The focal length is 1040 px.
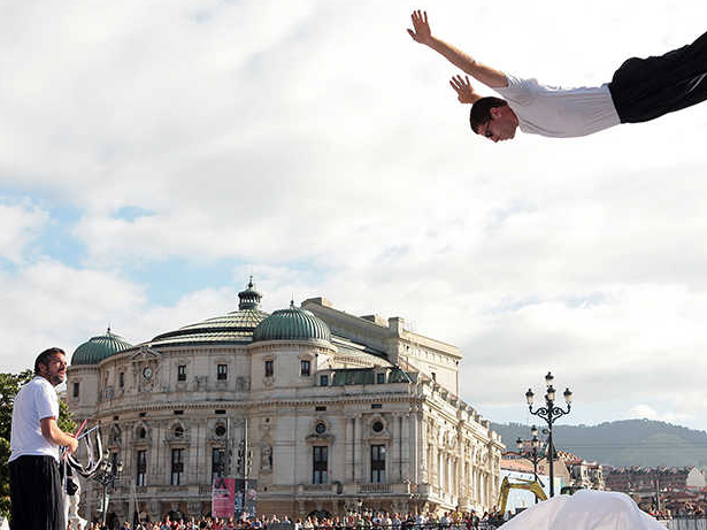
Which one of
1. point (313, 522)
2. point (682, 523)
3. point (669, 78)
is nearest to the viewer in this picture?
point (669, 78)

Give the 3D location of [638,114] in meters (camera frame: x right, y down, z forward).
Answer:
(1.65, -0.87, 6.04)

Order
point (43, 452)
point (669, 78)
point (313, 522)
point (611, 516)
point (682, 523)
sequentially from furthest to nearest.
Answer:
point (313, 522), point (682, 523), point (43, 452), point (669, 78), point (611, 516)

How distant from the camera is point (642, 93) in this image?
19.6 feet

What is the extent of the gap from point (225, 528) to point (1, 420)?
15.4 meters

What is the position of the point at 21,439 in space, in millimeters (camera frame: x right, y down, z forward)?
(-2374, 1248, 7413)

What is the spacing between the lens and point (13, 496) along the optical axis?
731cm

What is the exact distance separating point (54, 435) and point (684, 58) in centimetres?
479

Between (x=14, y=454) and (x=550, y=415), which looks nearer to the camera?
(x=14, y=454)

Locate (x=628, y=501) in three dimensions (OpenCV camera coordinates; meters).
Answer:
(1.04, 0.90, 3.97)

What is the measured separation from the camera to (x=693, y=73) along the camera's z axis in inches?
229

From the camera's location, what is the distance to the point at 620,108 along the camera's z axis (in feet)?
19.6

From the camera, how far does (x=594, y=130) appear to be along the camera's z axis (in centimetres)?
606

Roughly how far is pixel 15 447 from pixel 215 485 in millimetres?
52729

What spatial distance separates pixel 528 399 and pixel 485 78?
36.0 m

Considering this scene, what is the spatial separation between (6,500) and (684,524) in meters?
32.9

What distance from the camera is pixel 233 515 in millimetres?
59415

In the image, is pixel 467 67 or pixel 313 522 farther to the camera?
pixel 313 522

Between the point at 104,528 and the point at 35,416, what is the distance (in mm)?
45542

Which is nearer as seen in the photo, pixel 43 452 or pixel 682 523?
pixel 43 452

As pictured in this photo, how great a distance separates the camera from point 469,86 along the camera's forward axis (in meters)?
6.97

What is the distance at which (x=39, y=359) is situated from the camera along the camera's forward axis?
7439 millimetres

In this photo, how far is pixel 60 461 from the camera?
7959 mm
